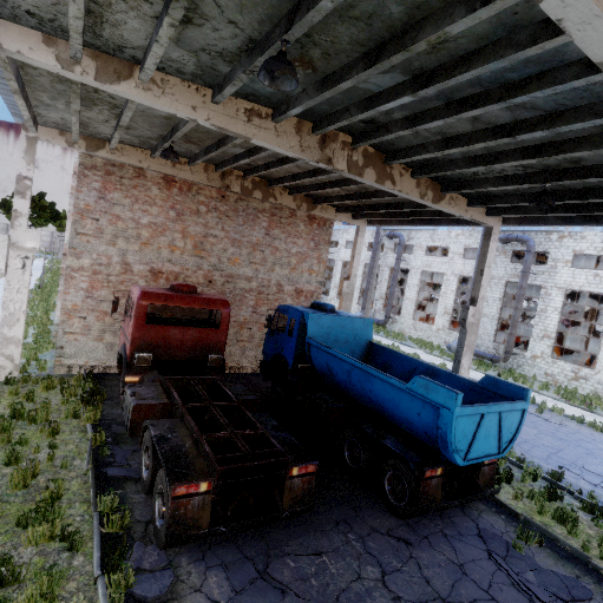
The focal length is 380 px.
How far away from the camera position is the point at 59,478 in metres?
8.06

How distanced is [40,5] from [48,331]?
49.7 feet

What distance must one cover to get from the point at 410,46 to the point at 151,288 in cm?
958

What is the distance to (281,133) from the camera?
8.07 m

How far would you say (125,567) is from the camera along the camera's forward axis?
5.68 meters

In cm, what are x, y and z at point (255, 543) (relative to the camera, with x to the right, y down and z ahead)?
(-84, 448, 709)

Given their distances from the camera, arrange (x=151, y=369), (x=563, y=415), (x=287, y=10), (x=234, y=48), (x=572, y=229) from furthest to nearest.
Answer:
(x=572, y=229), (x=563, y=415), (x=151, y=369), (x=234, y=48), (x=287, y=10)

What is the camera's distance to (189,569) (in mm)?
6301

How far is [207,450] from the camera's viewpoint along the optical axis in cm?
687

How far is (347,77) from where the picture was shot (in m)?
5.64

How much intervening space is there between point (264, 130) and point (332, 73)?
2239 millimetres

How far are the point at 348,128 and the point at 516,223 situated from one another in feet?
23.1

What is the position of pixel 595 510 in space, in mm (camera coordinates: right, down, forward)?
(7854, 5564, 9864)

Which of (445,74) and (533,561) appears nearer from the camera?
(445,74)

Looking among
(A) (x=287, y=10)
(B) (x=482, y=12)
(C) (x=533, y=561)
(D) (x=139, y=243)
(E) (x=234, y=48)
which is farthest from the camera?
(D) (x=139, y=243)

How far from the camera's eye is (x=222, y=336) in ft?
40.4

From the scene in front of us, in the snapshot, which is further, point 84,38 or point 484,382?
point 484,382

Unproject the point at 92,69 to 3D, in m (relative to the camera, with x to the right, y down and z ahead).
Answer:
(-3.41, -3.81, 6.27)

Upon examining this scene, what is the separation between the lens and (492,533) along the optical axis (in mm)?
8350

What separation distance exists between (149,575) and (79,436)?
5019mm

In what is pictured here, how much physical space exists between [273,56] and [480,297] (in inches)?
416

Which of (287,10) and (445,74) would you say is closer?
(287,10)

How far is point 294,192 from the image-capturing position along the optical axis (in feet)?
51.1
